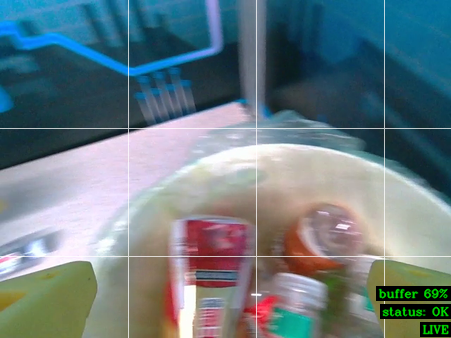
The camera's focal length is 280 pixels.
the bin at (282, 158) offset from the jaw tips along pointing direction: 141 mm.
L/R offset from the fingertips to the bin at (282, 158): Right by 44 mm.
